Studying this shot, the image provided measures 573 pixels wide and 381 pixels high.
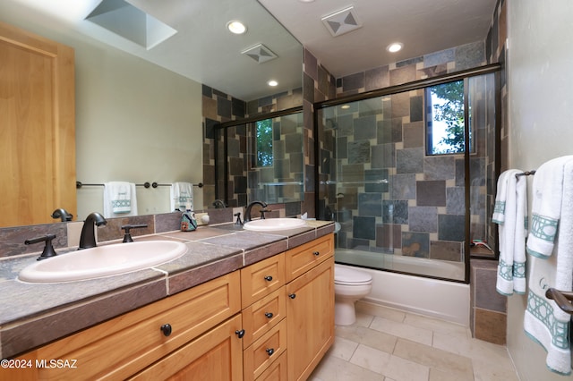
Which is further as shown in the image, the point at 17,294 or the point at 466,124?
the point at 466,124

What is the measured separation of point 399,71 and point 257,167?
2.08m

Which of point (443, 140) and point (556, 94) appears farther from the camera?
point (443, 140)

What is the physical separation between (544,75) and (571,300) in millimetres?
1028

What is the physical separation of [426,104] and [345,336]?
2.47 m

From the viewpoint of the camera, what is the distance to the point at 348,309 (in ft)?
6.78

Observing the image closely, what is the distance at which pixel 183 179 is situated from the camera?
1464mm

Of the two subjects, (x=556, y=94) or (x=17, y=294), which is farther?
(x=556, y=94)

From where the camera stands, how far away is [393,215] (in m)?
2.84

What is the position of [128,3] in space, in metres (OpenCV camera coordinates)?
(-0.76, -0.90, 1.18)

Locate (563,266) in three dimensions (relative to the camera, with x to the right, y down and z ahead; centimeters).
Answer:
(87, 24, 77)

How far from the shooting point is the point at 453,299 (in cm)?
204

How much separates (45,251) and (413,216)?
2.98m

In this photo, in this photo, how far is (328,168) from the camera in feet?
9.37

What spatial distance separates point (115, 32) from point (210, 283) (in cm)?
122

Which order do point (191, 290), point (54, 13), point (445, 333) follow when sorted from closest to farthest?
point (191, 290) < point (54, 13) < point (445, 333)

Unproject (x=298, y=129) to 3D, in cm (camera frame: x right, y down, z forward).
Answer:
(12, -60, 239)

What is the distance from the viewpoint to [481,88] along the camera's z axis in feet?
6.84

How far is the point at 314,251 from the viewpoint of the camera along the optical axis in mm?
1441

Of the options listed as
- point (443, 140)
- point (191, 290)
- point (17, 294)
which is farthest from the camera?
point (443, 140)

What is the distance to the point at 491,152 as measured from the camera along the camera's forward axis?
80.4 inches

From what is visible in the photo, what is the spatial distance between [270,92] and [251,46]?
36 centimetres

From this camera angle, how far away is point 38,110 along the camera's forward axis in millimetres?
933
